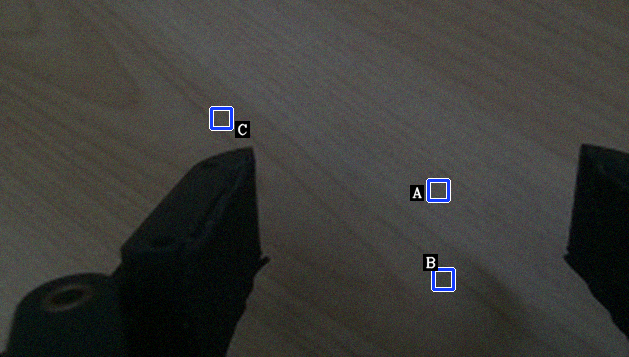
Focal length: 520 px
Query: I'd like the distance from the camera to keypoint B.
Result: Keypoint B has a depth from the camera of 12.0 cm.
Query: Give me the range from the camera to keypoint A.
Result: From where the picture was taken, keypoint A is about 12.9 cm away.
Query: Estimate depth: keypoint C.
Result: The camera is separated from keypoint C by 13.7 cm.
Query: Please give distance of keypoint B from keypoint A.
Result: The distance separating keypoint B and keypoint A is roughly 2.2 cm.
